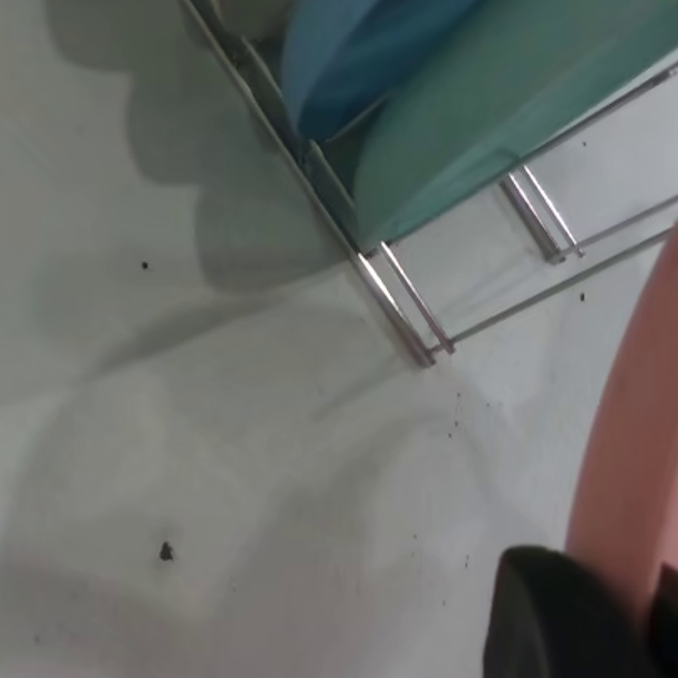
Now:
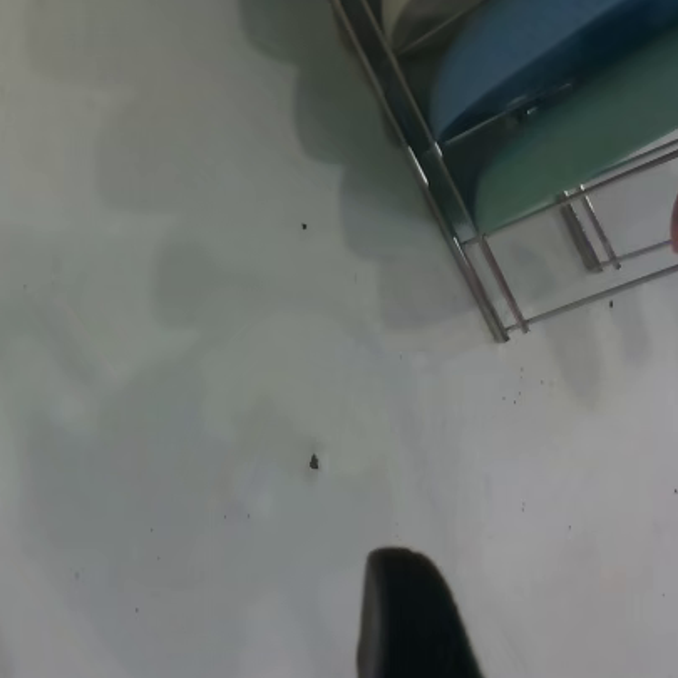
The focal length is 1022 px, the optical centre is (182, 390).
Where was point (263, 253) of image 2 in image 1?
[90, 306]
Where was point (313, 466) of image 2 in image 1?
[166, 556]
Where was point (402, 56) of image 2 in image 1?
[259, 45]
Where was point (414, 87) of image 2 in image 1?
[280, 82]
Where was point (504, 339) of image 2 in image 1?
[430, 362]
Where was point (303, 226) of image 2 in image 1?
[144, 266]
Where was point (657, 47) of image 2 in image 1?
[500, 6]
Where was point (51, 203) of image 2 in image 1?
out of view
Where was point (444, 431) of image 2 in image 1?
[352, 484]
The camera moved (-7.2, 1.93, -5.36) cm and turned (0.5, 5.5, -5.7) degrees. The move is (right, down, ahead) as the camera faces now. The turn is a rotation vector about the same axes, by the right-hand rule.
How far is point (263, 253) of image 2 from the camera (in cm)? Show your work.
Match in image 1: (90, 306)
Lens distortion: small
With the camera's turn undone = (90, 306) rotated by (-0.5, -5.5, 5.7) degrees = (-1, 300)
Disparity in x = -1 - 263 = -264 px
Pixels from centre = -1 - 182 = -183 px
Depth = (focal length * move right - pixels from centre * move ahead) / disparity = (1022 * (-7.2) - (-183) * (-5.36)) / (-264) = (-7358.4 - 980.88) / (-264) = -8339.28 / (-264) = 31.6 cm
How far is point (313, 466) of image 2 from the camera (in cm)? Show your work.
Match in image 1: (166, 556)
Lens distortion: small
With the camera's turn undone = (166, 556) rotated by (-0.5, -5.5, 5.7) degrees = (50, 559)
Disparity in x = 50 - 313 = -263 px
Pixels from centre = 50 - 182 = -132 px
Depth = (focal length * move right - pixels from centre * move ahead) / disparity = (1022 * (-7.2) - (-132) * (-5.36)) / (-263) = (-7358.4 - 707.52) / (-263) = -8065.92 / (-263) = 30.7 cm
